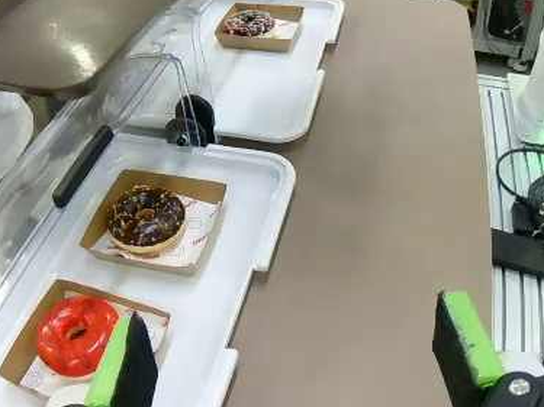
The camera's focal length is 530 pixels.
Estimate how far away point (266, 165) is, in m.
0.673
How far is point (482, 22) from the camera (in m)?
2.346
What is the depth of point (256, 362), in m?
0.497
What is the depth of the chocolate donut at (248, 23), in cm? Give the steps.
True size ≈ 9.2 cm
Edge pixels: (225, 23), (274, 23)
Size in pixels = 274 - 225 = 49 px
Depth = focal length · true size / size in pixels = 530 · 9.2 / 49 = 99.5 cm
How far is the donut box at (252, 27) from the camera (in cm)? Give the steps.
True size ≈ 15.4 cm
Edge pixels: (218, 26), (299, 29)
Size in pixels = √((299 - 218)² + (29 - 26)²) = 81 px
Depth = focal length · true size / size in pixels = 530 · 15.4 / 81 = 100.8 cm
